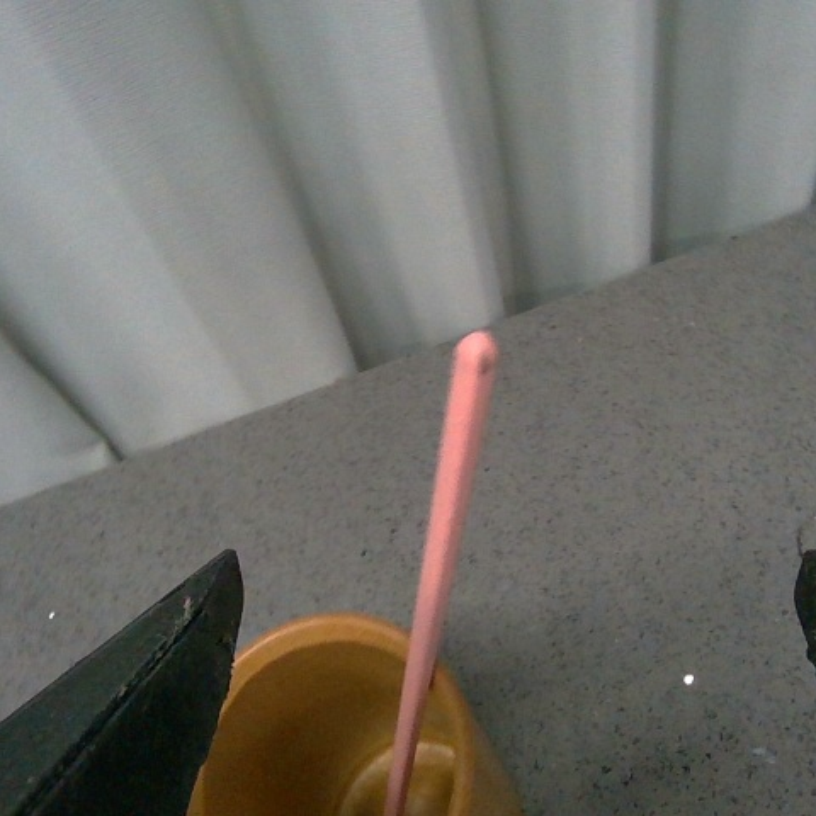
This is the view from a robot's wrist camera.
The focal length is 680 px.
Input: how much do we translate the arm in the plane perpendicular to the gripper's axis to target the cup
1. left 5.4 centimetres; up 12.5 centimetres
2. right 5.4 centimetres; down 12.5 centimetres
3. left 5.4 centimetres; down 12.5 centimetres
4. right 5.4 centimetres; up 12.5 centimetres
Output: 3. left 5.4 centimetres; down 12.5 centimetres
Input: distance camera the cup
1. 41.0 centimetres
2. 21.7 centimetres
Output: 2. 21.7 centimetres
